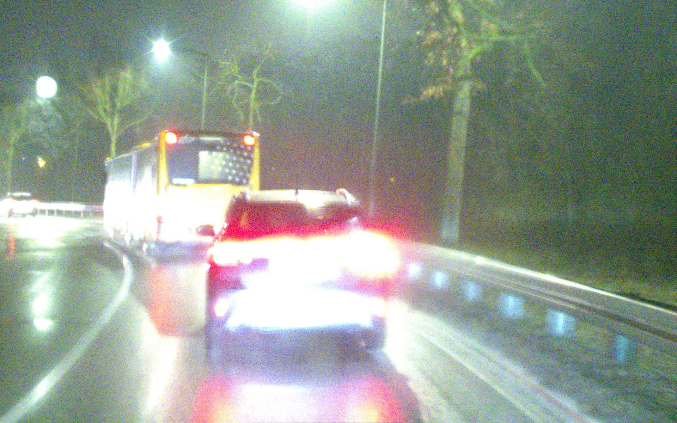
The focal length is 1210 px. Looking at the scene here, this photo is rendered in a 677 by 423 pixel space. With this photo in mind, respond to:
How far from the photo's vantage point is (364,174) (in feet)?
34.7

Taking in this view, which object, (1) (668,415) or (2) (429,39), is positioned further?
(2) (429,39)

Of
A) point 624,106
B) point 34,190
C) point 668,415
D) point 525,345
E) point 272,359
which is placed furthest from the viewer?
point 34,190

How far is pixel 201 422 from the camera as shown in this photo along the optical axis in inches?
323

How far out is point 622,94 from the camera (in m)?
30.8

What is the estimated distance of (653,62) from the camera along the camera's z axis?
3236 cm

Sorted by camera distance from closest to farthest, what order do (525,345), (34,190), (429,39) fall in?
1. (525,345)
2. (429,39)
3. (34,190)

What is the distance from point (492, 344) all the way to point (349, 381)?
7.31ft

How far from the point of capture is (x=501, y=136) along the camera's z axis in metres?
32.6

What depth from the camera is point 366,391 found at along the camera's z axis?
406 inches

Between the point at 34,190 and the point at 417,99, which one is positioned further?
the point at 34,190

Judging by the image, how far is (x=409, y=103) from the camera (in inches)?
839

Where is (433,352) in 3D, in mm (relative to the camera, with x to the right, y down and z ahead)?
(851, 1269, 10604)

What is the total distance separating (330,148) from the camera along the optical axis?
10.4 m

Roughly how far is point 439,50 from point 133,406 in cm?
1220

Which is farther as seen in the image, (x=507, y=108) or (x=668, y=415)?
(x=507, y=108)

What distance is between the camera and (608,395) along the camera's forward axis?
8757 mm

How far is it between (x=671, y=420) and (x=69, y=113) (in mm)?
71446

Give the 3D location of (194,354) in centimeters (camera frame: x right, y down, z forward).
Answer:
(-121, 125, 1030)

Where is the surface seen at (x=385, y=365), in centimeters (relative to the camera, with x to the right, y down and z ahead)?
(43, 138, 1064)

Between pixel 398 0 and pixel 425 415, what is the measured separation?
11.4m

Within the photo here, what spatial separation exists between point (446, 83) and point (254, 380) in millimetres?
11316

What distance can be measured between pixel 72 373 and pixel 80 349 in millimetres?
1464
